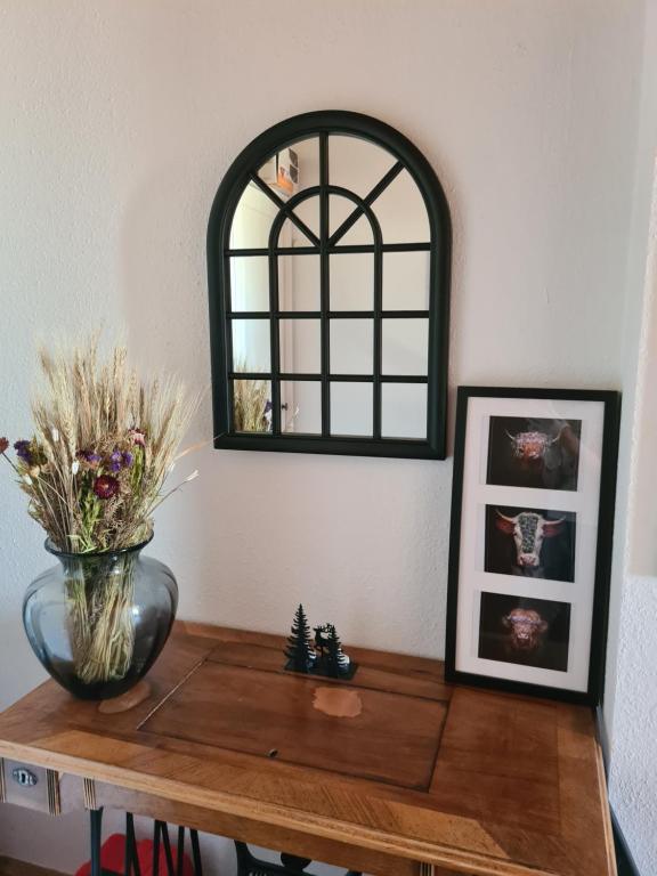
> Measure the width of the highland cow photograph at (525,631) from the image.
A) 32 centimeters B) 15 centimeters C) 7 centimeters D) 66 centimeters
B)
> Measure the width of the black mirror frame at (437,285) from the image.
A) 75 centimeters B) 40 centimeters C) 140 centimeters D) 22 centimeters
B)
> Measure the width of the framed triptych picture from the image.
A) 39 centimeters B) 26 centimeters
B)
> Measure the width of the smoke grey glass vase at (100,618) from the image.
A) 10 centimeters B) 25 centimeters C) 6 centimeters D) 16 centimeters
B)
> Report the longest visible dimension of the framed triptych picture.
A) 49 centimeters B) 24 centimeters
A)
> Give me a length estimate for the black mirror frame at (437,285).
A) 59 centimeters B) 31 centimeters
A)
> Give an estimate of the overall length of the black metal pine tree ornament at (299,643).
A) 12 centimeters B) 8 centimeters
A)
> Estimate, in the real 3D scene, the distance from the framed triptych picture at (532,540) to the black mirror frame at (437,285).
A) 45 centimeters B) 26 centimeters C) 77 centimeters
A)
